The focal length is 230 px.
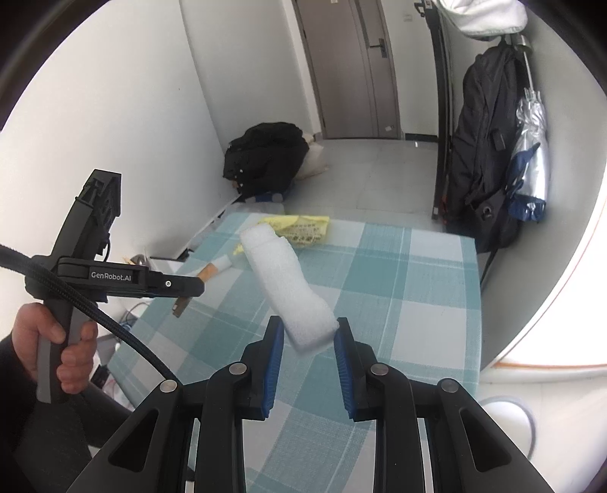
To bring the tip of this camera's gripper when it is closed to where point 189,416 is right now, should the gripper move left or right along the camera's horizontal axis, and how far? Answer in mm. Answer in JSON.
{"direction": "left", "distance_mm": 43}

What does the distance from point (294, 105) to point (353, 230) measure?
2067 millimetres

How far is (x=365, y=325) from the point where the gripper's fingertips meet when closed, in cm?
11.9

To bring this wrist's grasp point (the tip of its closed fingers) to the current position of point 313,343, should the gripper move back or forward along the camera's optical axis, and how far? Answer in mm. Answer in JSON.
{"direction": "back", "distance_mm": 21}

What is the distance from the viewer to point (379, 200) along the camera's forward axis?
1.194 m

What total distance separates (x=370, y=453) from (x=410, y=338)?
0.117 m

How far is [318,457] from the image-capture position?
14.5 centimetres

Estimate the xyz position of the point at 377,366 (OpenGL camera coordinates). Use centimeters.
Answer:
(2.5, -3.7, -7.6)

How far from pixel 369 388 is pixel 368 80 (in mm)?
2471

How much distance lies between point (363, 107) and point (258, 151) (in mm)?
1554

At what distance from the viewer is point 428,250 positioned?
283 mm

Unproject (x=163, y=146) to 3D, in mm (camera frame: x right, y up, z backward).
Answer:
(-678, 543, -835)

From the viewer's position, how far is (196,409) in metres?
0.061

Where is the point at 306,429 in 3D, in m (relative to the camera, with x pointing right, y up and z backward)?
(-0.003, -0.144, -0.166)

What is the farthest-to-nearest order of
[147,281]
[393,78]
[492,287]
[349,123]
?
[349,123], [393,78], [492,287], [147,281]

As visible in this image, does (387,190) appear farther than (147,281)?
Yes

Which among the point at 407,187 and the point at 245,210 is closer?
the point at 245,210

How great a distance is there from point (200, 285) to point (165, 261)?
2.641 ft

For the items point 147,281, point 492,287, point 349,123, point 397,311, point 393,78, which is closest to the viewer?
point 147,281

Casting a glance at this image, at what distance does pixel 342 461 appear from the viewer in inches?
5.45

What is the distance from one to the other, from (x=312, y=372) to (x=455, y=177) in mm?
409

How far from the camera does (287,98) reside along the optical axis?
1.697 metres

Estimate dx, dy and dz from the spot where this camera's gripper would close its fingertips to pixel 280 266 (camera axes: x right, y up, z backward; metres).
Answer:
(-0.018, 0.035, -0.003)

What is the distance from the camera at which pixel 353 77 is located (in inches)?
67.55

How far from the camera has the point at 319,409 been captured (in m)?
0.179

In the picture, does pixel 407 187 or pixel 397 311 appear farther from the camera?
pixel 407 187

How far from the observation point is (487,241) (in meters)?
0.366
